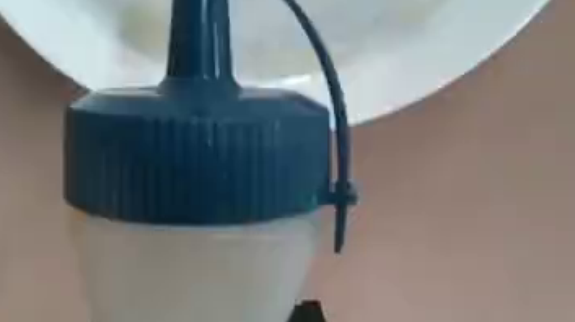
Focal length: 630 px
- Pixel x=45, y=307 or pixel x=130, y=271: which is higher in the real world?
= pixel x=130, y=271
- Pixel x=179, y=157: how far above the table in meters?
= 0.101
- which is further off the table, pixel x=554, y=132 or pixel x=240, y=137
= pixel x=240, y=137
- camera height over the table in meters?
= 0.176
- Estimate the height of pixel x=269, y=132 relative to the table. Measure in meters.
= 0.099
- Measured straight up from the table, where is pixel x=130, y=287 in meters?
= 0.107
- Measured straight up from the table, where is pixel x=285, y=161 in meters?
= 0.101
